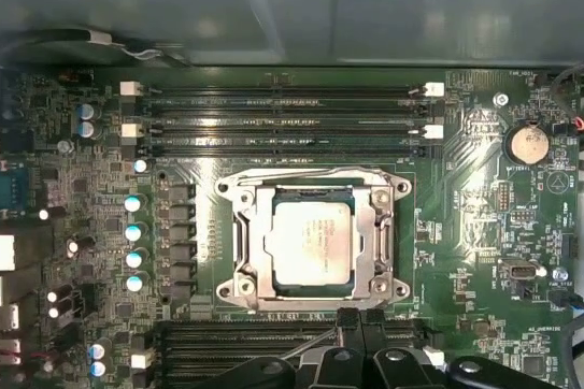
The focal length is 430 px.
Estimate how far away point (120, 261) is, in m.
0.23
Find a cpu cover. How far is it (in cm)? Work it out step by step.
Position in the image: (378, 246)
Edge pixels: (232, 239), (393, 239)
Apparent size = 393 − 232 = 161 px
Actual size ≈ 8.3 cm
Distance from the camera = focal length × actual size / apparent size = 430 × 8.3 / 161 = 22.2 cm
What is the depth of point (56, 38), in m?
0.16
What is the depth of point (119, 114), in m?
0.22
